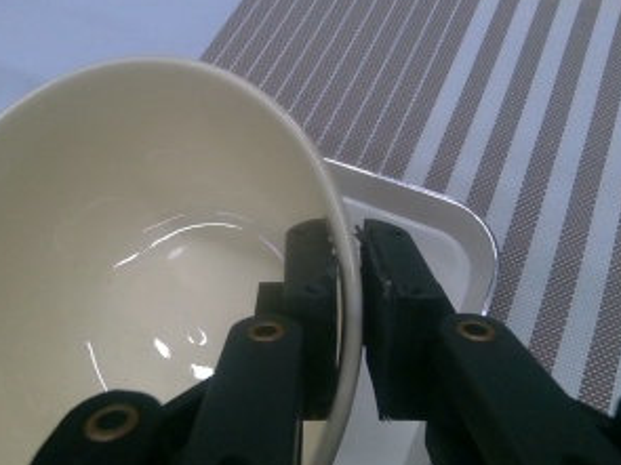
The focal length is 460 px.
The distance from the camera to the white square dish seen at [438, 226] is 22.1 centimeters.
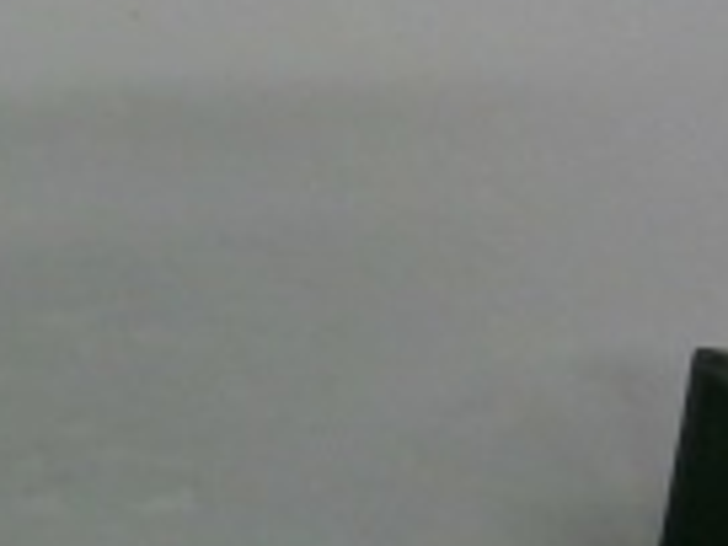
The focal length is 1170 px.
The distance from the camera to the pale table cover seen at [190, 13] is 13.8 centimeters.
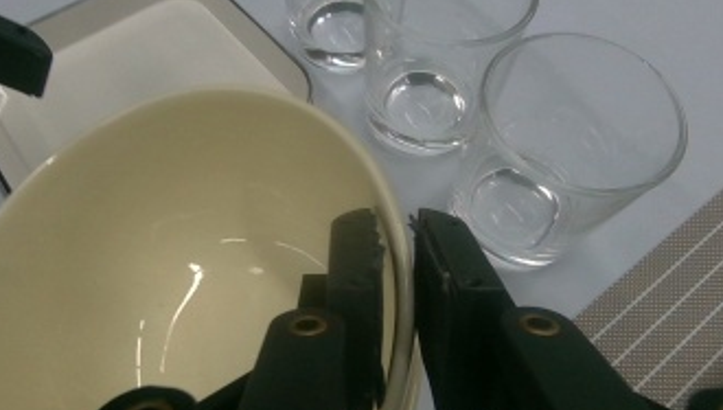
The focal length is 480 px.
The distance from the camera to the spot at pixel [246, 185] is 13.8 centimeters.
